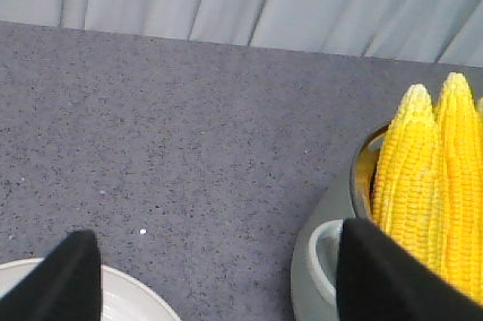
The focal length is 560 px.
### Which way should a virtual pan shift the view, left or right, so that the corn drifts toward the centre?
right

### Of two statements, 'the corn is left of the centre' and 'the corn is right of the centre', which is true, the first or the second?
the second

